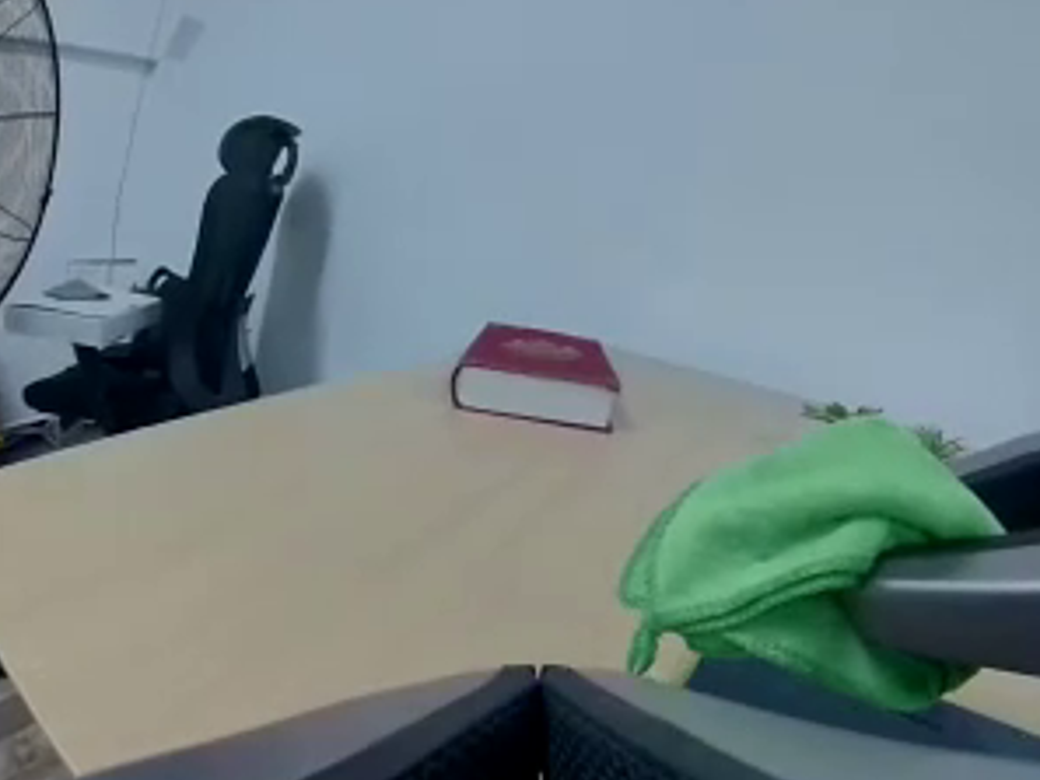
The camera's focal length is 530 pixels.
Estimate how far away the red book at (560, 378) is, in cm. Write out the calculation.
Real size: about 16.8 cm
Endpoints: (459, 362), (618, 388)
Size in the image = sqrt((618 - 459)^2 + (388 - 362)^2) = 161 px
Depth = focal length * real size / size in the image = 530 * 16.8 / 161 = 55.3 cm
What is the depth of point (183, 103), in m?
1.615
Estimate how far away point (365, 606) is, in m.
0.254
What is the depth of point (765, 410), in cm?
76.0
